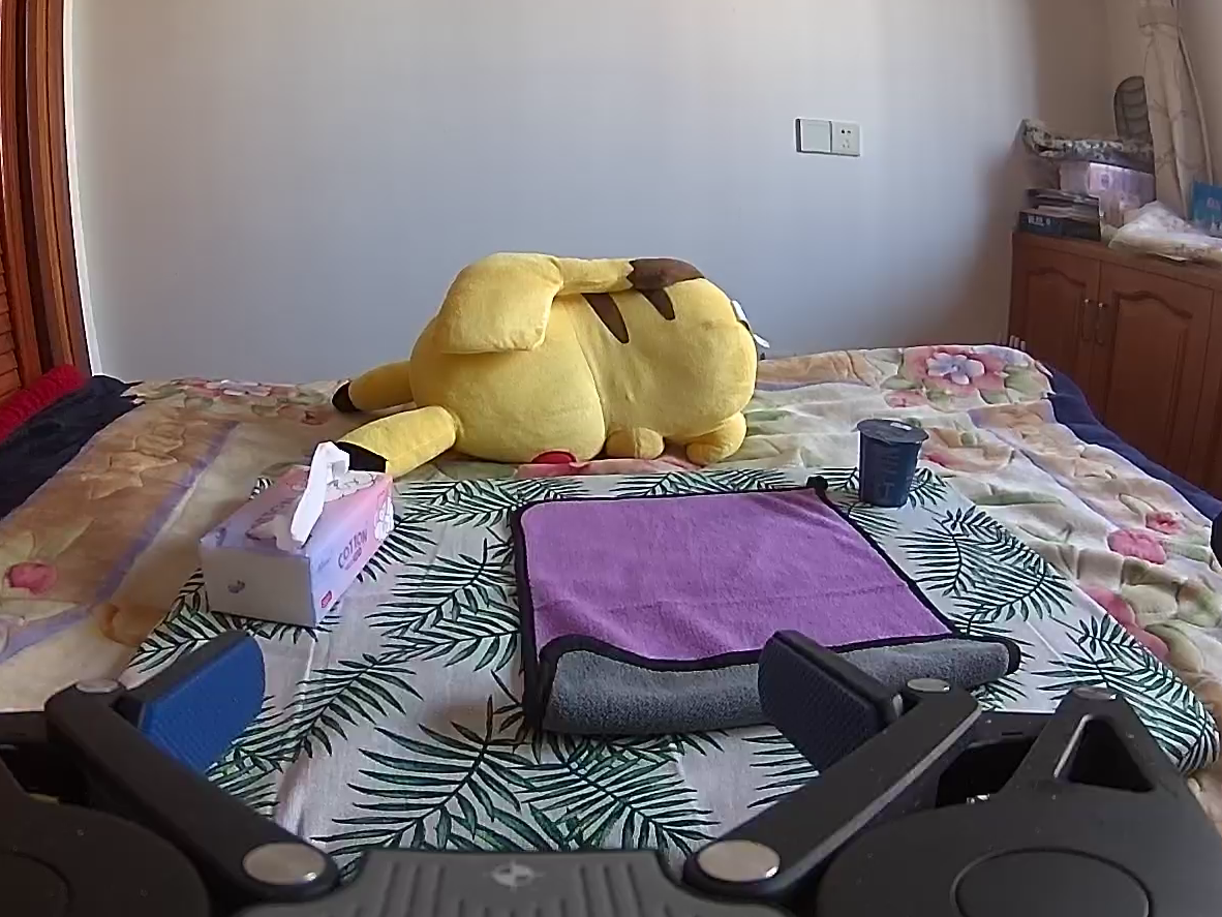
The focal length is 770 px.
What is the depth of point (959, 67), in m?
1.567
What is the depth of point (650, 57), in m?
1.604
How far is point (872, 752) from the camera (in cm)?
7.6
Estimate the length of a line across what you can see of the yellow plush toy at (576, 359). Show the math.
Physical size ≈ 44.8 cm
Edge pixels: (381, 366), (755, 353)
Size in the image = √((755 - 381)² + (366 - 353)²) = 374 px
